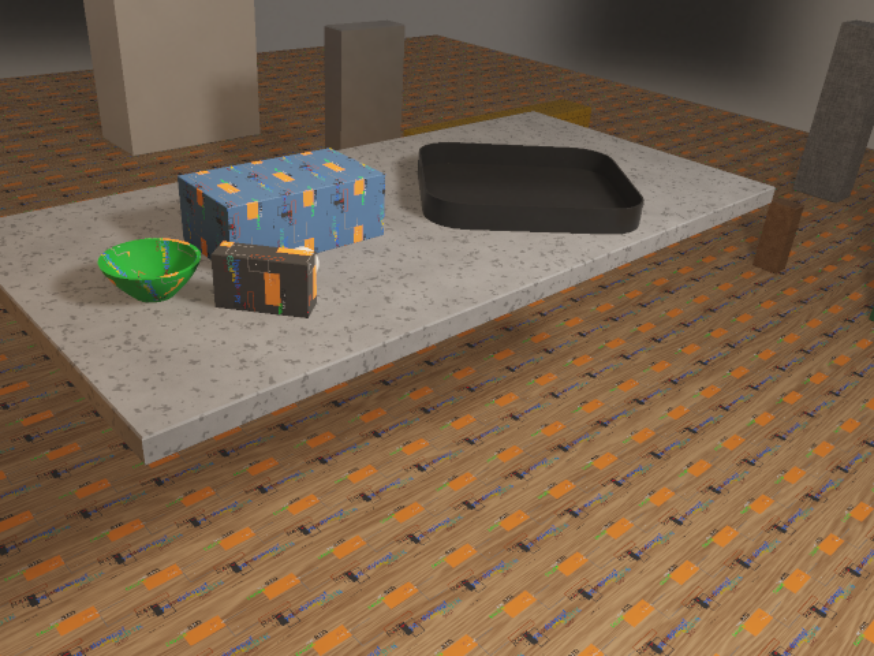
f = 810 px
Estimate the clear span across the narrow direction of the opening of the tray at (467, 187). about 27.6 centimetres
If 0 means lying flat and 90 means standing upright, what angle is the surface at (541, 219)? about 90 deg
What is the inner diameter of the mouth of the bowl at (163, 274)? about 9.7 centimetres
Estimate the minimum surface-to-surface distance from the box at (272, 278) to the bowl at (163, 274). about 2.2 centimetres
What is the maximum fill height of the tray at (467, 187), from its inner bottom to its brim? about 3.5 centimetres
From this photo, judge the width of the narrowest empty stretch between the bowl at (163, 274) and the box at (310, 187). about 3.7 centimetres
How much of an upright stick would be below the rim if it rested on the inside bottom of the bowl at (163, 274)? about 4.0 centimetres
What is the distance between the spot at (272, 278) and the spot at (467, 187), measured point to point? about 48.7 centimetres
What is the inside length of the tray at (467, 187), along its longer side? about 31.2 centimetres
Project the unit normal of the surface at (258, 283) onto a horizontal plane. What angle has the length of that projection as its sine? about 90 deg
